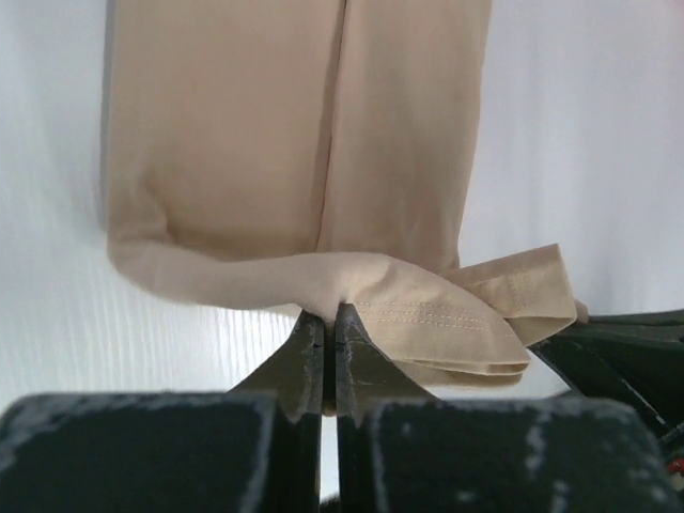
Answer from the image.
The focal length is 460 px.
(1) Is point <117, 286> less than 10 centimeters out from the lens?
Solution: nope
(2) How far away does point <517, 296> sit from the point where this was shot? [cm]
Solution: 19.2 centimeters
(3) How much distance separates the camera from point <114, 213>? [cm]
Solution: 22.1 centimeters
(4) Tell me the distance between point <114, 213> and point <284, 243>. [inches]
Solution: 3.6 inches
